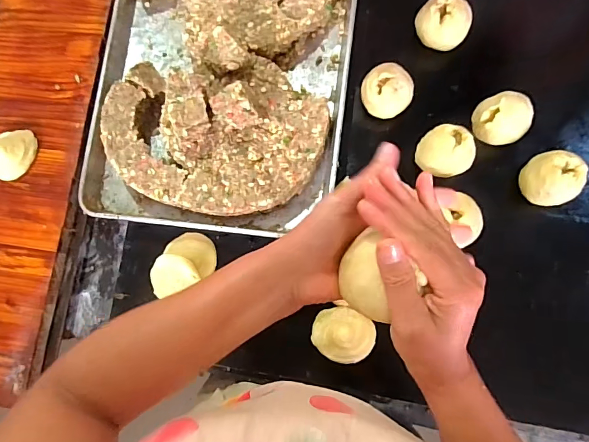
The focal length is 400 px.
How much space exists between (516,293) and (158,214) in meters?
0.57

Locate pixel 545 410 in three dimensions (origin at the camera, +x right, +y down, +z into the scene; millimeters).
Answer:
(352, 270, 595)

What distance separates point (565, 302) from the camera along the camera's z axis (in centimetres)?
62.6

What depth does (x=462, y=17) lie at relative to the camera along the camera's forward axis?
0.65 meters

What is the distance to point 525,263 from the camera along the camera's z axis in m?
0.63

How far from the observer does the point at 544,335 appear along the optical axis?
61.7 cm

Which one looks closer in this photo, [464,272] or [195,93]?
[464,272]

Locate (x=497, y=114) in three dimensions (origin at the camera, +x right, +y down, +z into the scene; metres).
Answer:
(0.280, -0.146, 0.608)

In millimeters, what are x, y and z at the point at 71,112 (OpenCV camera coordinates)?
(-383, -185, 672)

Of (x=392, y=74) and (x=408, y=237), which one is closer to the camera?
(x=408, y=237)

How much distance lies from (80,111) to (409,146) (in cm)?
55.1

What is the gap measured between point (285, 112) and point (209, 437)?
0.48 meters

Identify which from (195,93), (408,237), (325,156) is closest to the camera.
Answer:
(408,237)

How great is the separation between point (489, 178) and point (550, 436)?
0.38 m

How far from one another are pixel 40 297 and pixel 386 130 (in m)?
0.62

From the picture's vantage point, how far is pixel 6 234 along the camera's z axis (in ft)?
2.08

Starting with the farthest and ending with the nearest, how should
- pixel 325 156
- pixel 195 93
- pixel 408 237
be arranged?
pixel 325 156 → pixel 195 93 → pixel 408 237

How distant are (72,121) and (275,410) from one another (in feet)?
1.98

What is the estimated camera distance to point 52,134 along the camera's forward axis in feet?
2.21

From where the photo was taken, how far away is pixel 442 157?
2.013ft

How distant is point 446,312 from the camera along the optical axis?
27.6 centimetres

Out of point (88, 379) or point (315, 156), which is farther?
point (315, 156)

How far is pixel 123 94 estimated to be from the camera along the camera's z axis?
64.6 cm
